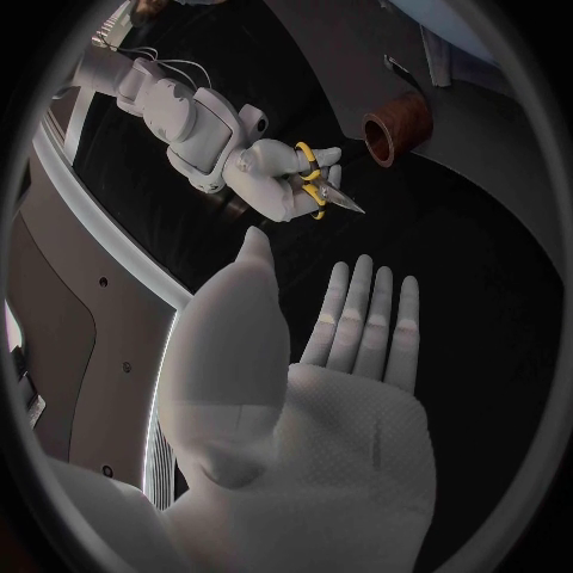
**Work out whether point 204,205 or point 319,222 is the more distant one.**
Looks like point 204,205.

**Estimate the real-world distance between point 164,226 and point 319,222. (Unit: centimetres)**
I'd say 122.8cm.

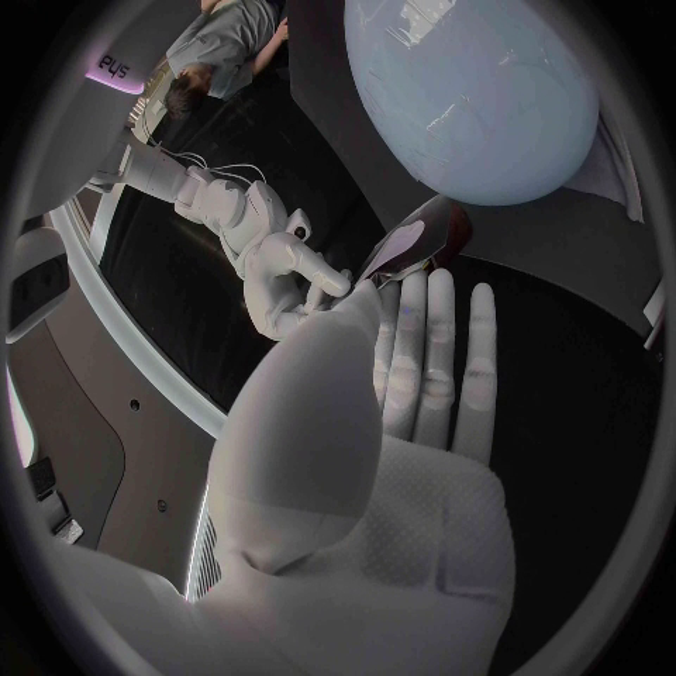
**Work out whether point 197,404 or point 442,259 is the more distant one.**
Looks like point 197,404.

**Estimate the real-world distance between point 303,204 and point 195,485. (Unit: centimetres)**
I'd say 158.8cm.

